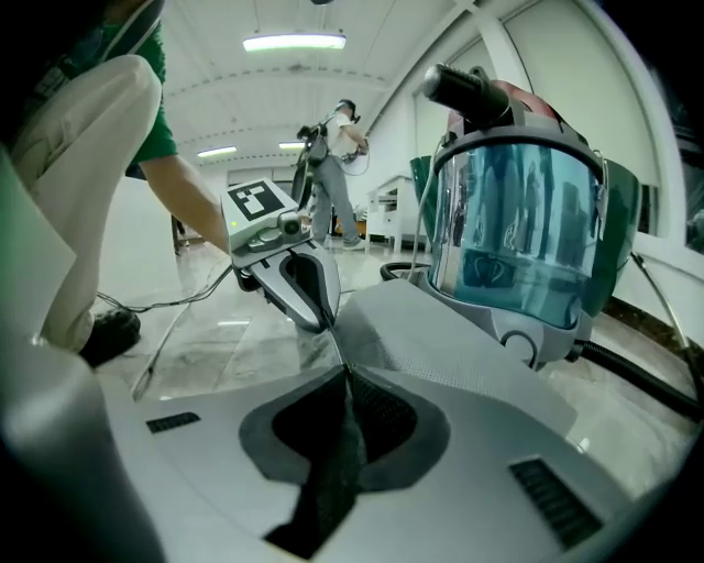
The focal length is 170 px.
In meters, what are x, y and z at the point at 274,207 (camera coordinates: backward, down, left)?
(-0.180, -0.092, 0.093)

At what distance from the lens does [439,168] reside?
23.6 centimetres

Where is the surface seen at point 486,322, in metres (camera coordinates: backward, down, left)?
(-0.171, 0.050, -0.170)

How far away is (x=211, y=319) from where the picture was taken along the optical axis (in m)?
0.306

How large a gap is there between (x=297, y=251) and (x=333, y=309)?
0.086m

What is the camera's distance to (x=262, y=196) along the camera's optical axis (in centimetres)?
18.0

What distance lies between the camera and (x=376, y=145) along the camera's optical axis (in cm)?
290.5

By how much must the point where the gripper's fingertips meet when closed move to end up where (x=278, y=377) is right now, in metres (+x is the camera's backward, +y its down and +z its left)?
(-0.085, 0.072, 0.088)

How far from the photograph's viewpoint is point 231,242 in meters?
0.155

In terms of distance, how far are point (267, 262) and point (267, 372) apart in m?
0.150

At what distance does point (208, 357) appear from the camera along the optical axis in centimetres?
20.4

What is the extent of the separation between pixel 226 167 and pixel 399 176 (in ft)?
21.221

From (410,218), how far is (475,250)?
1572 millimetres

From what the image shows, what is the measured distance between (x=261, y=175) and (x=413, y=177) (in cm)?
608.7

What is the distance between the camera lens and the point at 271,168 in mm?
4770

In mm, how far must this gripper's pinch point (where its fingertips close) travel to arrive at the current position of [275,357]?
172

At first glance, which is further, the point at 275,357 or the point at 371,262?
the point at 371,262

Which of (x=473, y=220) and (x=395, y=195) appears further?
(x=395, y=195)

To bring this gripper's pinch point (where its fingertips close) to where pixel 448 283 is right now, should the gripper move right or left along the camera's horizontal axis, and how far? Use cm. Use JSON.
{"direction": "right", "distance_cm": 16.2}

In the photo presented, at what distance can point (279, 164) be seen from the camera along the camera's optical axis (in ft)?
15.724

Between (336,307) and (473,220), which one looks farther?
(473,220)

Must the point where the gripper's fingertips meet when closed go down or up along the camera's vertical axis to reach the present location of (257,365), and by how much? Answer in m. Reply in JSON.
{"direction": "down", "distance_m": 0.067}

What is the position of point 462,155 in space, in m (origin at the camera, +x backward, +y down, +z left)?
(-0.171, -0.178, -0.155)

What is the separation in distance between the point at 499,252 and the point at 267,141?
5.769 metres

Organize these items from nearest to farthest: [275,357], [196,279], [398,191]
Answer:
[275,357] < [196,279] < [398,191]

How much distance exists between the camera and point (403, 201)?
4.931ft

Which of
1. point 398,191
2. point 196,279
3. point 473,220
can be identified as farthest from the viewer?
point 398,191
